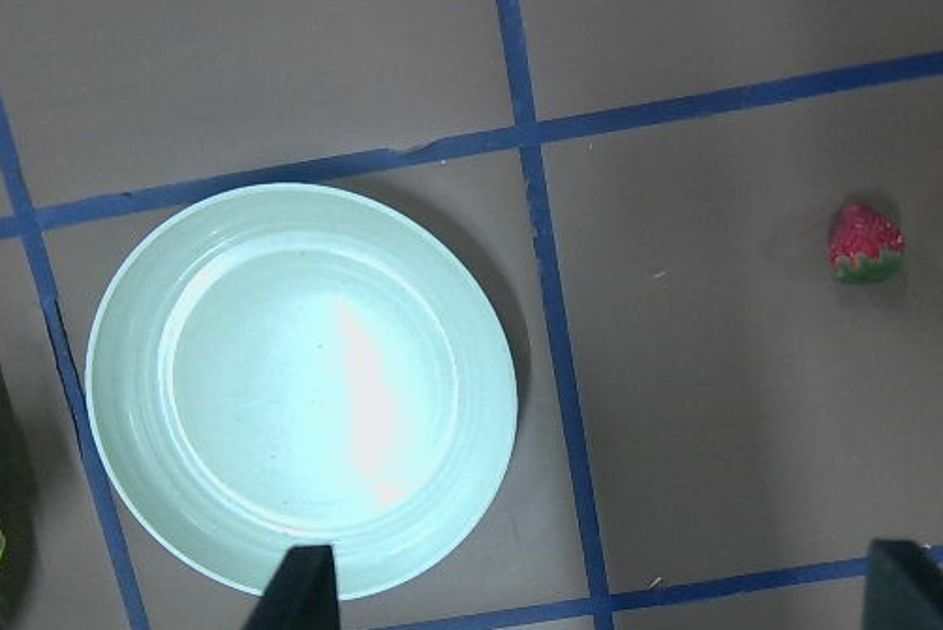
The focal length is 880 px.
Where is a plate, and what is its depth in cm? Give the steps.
Location: (299, 373)
Endpoints: (87, 391), (515, 391)
Span in the image = 515 - 87 = 428 px
Physical span ≈ 19.8 cm
Depth = focal length * physical span / span in the image = 880 * 19.8 / 428 = 40.7 cm
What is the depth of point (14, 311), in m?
0.42
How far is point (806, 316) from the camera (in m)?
0.42
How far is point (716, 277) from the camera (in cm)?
41.4
